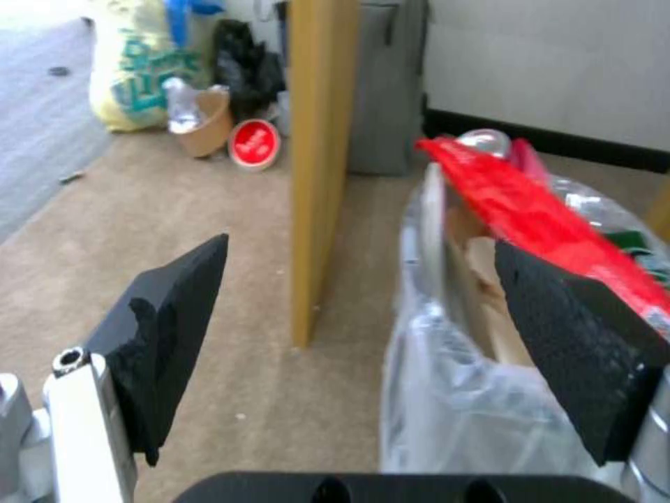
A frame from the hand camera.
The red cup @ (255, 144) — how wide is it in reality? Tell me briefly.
About 13.3 centimetres across.
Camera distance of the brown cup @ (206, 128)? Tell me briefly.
89.0 centimetres or so.
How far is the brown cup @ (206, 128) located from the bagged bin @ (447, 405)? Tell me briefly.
Roughly 83.3 centimetres in a straight line.
